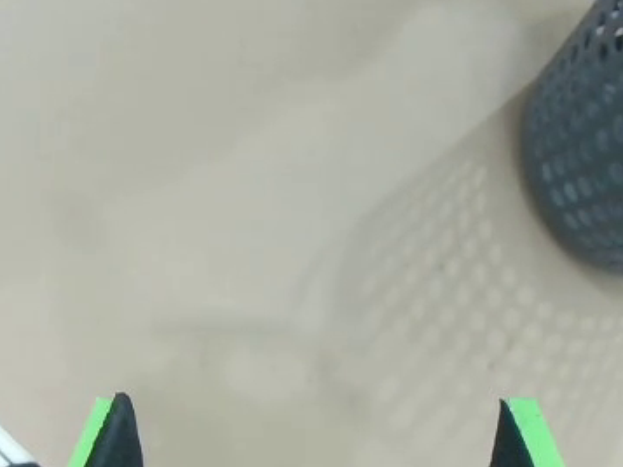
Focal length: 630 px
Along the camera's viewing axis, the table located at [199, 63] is 44 centimetres out.
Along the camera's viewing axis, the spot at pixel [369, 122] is 46 centimetres out.
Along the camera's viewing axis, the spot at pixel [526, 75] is 49 centimetres out.
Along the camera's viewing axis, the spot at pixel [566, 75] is 38 centimetres out.
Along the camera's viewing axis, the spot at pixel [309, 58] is 46 centimetres out.
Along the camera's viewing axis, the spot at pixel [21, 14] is 43 centimetres out.
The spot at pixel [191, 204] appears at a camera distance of 43 centimetres.
